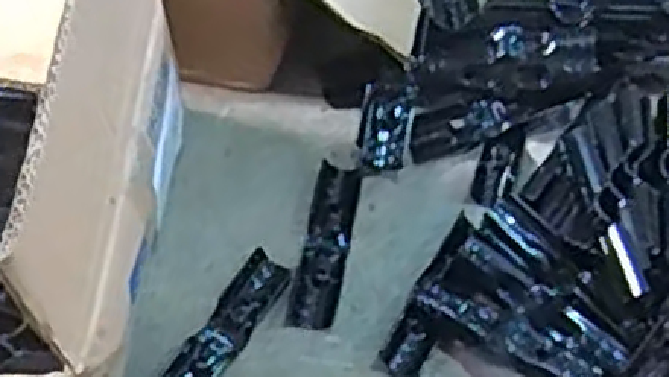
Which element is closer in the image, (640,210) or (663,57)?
(640,210)

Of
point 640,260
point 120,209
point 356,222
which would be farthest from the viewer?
point 356,222

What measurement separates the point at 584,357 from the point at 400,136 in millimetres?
216

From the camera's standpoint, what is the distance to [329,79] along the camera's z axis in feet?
2.608

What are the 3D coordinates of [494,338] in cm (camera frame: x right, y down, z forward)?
(10.6, 9.9, 67.7)

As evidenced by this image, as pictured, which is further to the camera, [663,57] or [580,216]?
[663,57]

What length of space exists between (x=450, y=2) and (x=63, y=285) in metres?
0.450

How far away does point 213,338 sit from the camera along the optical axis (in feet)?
2.253

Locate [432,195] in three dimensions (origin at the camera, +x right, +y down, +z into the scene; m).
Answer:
(0.072, 0.005, 0.756)

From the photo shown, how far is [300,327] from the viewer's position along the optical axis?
0.697 m

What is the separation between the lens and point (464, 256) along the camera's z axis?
0.693 meters

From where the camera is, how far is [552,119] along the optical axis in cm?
78.5

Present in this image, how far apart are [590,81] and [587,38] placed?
3.4cm

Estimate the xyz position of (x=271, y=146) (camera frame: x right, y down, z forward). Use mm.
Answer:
(-48, -31, 781)

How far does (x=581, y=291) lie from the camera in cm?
68.6

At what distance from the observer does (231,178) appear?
763mm

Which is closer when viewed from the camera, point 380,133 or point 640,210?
point 640,210

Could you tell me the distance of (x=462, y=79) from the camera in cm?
77.4

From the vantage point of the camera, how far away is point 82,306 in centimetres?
53.4

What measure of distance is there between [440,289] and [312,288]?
0.292ft

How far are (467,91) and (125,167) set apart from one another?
0.953ft

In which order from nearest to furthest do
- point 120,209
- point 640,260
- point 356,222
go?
1. point 120,209
2. point 640,260
3. point 356,222

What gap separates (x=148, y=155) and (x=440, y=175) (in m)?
0.235
